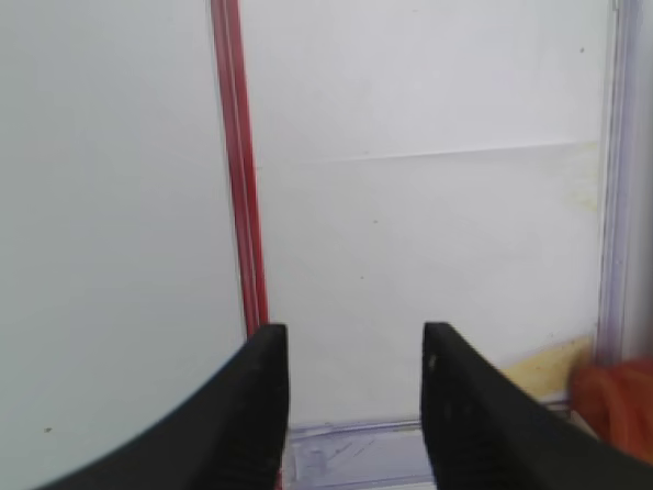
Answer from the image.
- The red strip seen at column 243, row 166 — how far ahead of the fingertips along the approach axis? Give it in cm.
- Around 12.0 cm
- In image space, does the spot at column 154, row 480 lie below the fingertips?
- Yes
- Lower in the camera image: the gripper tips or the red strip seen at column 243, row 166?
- The gripper tips
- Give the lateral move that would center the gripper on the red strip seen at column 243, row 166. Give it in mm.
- 46 mm to the left
